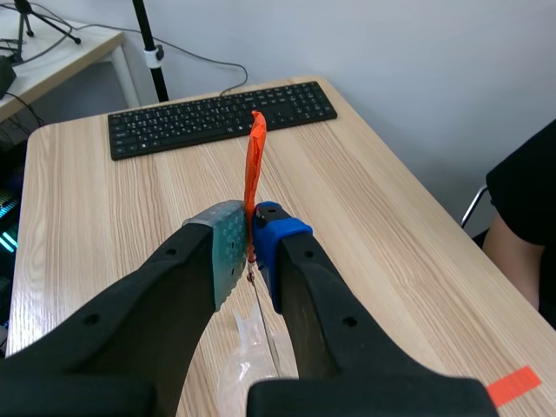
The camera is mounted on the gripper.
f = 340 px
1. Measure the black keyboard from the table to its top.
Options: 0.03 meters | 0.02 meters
0.02 meters
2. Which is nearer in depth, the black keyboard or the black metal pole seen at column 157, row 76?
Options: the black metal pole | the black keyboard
the black keyboard
